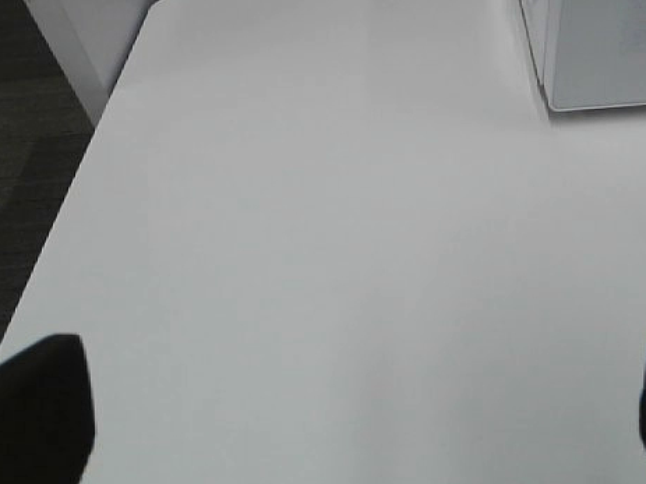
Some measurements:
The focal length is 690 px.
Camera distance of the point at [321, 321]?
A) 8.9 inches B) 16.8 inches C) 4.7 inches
B
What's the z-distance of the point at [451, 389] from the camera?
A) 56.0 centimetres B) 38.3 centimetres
B
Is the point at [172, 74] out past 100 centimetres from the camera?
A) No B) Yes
A
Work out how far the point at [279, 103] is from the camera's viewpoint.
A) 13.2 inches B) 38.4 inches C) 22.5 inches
C
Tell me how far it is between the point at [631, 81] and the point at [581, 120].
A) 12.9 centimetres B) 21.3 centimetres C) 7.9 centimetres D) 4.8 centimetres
D
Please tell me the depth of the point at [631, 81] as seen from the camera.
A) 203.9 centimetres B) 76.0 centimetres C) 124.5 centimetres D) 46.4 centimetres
D
